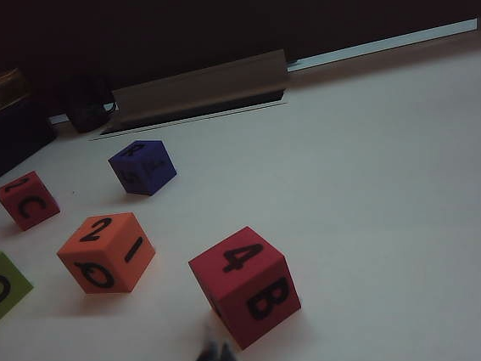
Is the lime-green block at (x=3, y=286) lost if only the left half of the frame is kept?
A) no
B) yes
A
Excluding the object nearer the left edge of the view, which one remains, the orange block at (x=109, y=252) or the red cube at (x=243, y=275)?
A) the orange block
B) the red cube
B
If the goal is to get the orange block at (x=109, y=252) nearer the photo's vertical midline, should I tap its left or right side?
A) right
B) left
B
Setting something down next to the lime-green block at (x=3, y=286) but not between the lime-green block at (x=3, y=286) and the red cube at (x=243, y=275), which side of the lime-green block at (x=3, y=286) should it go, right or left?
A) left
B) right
A
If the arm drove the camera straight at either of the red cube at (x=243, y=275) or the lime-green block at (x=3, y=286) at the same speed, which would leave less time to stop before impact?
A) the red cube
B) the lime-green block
A
